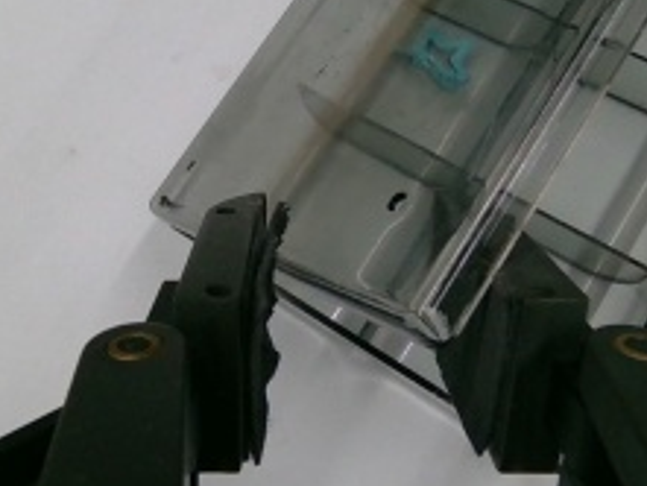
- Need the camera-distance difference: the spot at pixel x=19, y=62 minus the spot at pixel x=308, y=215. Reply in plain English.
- The range offset of the spot at pixel x=19, y=62 beyond the spot at pixel x=308, y=215 is 3.5 cm.
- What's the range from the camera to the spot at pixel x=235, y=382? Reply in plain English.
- The depth of the spot at pixel x=235, y=382 is 8.0 cm.
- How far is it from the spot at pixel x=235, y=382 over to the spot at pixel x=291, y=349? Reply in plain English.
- The actual distance between the spot at pixel x=235, y=382 and the spot at pixel x=291, y=349 is close to 13.1 cm.
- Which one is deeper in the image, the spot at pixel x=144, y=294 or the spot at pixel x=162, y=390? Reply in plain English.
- Comparing how far the spot at pixel x=162, y=390 and the spot at pixel x=144, y=294 are from the camera, the farther is the spot at pixel x=144, y=294.
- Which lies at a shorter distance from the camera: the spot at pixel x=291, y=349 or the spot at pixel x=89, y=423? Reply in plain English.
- Of the spot at pixel x=291, y=349 and the spot at pixel x=89, y=423, the shallower in depth is the spot at pixel x=89, y=423.
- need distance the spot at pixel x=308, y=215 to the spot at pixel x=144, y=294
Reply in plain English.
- Taking depth into account, the spot at pixel x=308, y=215 and the spot at pixel x=144, y=294 are 6.4 cm apart.
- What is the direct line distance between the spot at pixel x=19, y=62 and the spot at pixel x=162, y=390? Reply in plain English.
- Taking depth into account, the spot at pixel x=19, y=62 and the spot at pixel x=162, y=390 are 23.6 cm apart.
